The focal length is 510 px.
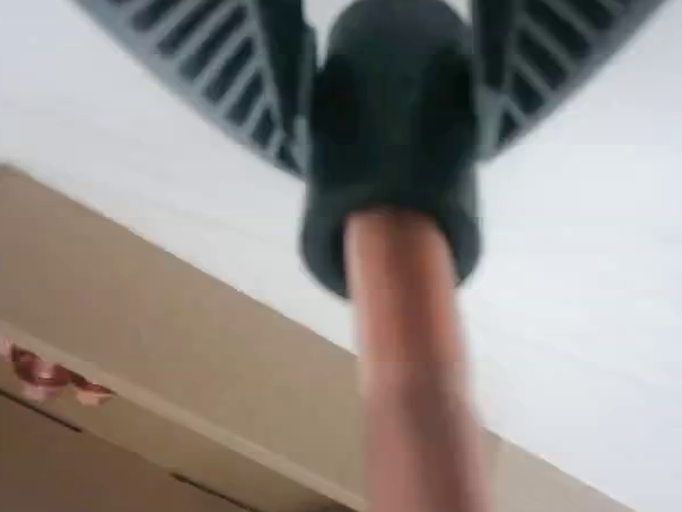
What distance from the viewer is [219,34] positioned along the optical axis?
0.098 metres

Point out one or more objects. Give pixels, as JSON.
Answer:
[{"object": "copper shaft", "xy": [413, 367]}, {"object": "black sleeve", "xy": [393, 130]}]

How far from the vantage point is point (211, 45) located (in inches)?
3.86

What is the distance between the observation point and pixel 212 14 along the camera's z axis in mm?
94

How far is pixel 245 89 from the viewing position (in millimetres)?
110

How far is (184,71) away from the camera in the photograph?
98 millimetres

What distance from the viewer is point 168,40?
92 mm
